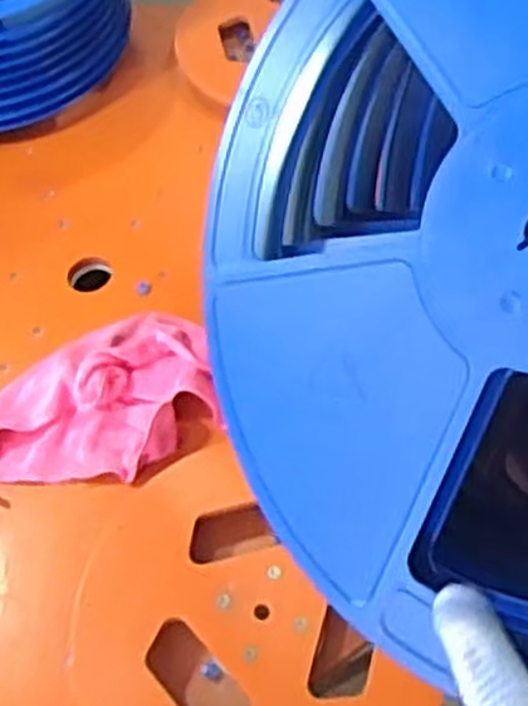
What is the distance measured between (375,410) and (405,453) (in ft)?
0.07

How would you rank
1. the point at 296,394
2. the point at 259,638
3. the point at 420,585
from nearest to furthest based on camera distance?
the point at 420,585
the point at 296,394
the point at 259,638

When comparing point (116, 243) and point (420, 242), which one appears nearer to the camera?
point (420, 242)

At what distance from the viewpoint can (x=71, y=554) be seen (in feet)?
2.61

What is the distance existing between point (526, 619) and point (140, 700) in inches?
16.35

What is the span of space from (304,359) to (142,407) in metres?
0.47

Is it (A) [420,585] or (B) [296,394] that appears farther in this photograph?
(B) [296,394]

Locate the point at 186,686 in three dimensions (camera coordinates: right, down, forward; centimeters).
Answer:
(-5.6, 24.0, 72.0)

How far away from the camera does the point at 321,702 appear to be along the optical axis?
683 millimetres

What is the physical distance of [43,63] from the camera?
98.9 cm

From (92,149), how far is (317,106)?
2.210 ft

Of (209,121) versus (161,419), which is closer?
(161,419)

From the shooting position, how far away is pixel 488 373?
334mm

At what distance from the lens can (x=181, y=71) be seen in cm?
107.2

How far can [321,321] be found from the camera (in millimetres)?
381

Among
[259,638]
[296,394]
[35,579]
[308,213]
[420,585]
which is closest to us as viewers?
[420,585]

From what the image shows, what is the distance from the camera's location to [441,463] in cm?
35.1

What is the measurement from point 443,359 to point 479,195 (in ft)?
0.20

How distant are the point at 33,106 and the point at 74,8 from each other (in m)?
0.13

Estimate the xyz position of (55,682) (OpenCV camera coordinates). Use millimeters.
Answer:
(-159, 248, 755)

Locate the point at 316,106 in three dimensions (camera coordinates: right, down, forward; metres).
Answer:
(0.023, -0.109, 0.402)

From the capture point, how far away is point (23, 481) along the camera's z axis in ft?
2.71

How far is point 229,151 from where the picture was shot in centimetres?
42.3
